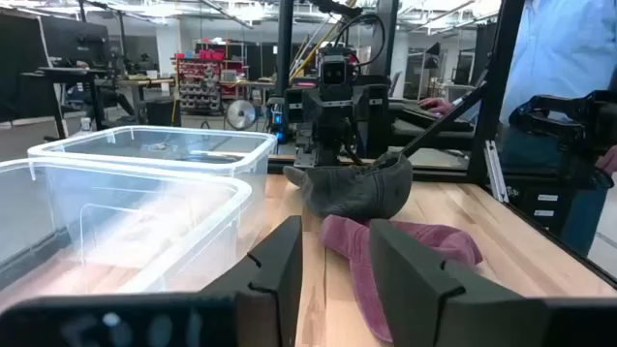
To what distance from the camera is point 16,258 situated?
13.96 inches

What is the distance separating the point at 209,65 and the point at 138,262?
4.537 metres

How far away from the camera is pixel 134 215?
36.6 cm

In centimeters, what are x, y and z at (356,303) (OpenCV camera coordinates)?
(5.5, 14.7, 35.2)

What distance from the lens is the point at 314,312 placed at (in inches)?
13.26

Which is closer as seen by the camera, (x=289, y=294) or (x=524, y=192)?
(x=289, y=294)

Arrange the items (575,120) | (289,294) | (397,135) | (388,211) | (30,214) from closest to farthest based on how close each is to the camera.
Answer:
(289,294) → (30,214) → (388,211) → (575,120) → (397,135)

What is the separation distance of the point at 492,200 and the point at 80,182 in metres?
0.743

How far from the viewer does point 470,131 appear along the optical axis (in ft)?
2.908

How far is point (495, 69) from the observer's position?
2.324 feet

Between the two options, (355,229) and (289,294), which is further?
(355,229)

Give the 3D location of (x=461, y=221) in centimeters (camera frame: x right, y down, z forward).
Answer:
(28.3, 8.8, 57.3)

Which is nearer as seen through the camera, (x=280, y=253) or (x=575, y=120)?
(x=280, y=253)

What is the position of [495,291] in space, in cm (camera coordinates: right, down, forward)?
(3.7, 2.3, 6.1)

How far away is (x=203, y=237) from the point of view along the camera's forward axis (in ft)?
0.653

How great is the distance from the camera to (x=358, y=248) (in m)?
0.401

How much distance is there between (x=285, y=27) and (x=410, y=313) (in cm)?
111.8

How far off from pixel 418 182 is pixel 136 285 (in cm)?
71.4

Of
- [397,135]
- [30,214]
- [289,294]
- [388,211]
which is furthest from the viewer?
[397,135]

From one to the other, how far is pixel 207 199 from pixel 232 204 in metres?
0.095

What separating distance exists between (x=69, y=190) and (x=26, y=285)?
11.5 cm

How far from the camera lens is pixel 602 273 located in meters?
0.422

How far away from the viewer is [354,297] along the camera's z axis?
1.189 feet
